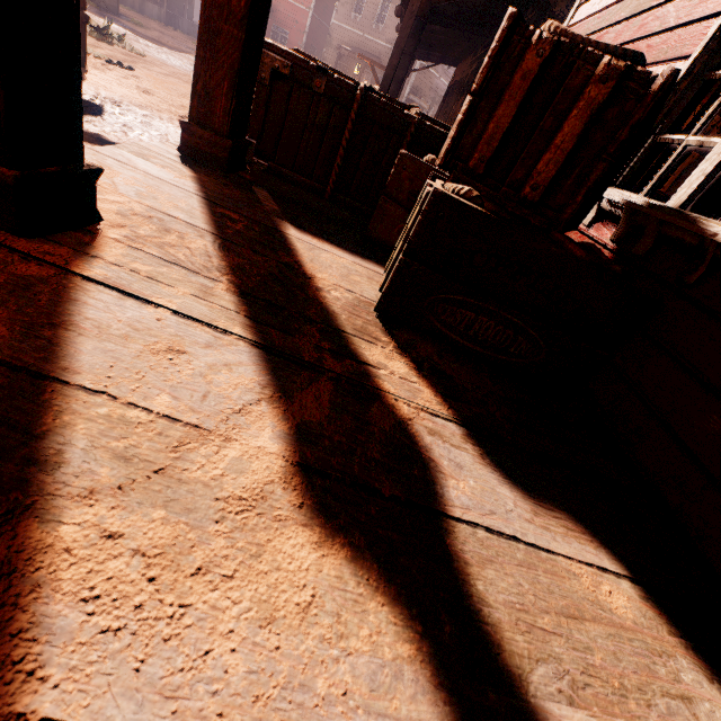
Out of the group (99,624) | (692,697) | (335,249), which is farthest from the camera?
(335,249)

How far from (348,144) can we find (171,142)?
1282 mm

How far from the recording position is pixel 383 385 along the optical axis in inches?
50.5

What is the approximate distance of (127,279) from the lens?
3.87ft

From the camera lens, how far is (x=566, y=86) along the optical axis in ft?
4.62

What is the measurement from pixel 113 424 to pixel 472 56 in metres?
13.8

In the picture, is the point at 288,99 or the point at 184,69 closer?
the point at 288,99

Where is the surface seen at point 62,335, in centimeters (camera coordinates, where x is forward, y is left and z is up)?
(92, 76, 6)

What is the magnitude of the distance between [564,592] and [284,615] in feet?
2.36

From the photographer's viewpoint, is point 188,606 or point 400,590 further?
point 400,590

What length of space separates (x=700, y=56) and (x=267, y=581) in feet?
11.1

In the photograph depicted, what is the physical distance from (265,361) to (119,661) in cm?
76

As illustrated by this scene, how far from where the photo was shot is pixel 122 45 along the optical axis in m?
11.3

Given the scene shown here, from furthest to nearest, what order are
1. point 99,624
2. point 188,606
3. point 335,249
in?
point 335,249, point 188,606, point 99,624

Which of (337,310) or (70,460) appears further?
(337,310)

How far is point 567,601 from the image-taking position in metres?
0.90

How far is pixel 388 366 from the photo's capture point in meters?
1.42

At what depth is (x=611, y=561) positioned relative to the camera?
1059 mm

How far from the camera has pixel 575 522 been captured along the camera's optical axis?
3.70ft

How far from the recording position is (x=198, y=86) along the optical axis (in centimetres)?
226

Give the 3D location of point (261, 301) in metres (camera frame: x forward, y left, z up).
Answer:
(1.43, 0.39, 0.23)

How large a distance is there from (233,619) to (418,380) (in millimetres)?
997

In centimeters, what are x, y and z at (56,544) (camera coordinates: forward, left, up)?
(59, 50, -30)
